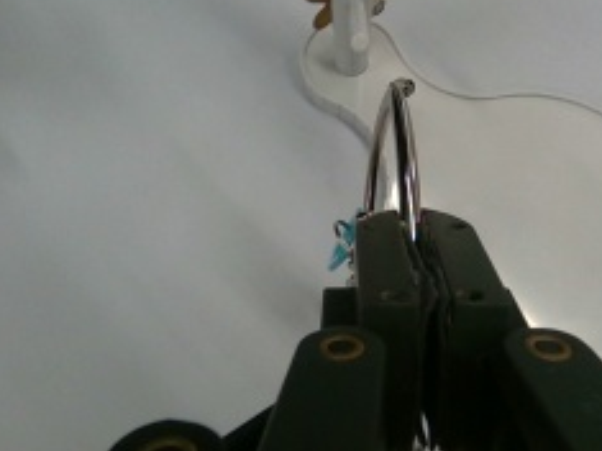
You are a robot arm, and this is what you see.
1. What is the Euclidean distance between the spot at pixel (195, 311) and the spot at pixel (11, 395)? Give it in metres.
The distance is about 0.102m.
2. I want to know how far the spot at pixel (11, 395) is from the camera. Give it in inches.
Approximately 12.0in.
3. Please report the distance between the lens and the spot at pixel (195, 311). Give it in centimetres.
Looks like 30.7cm.
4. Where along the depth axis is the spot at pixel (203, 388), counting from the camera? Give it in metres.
Maybe 0.297m.
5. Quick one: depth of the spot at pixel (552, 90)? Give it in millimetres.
318mm.
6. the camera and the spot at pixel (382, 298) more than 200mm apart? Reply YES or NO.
NO
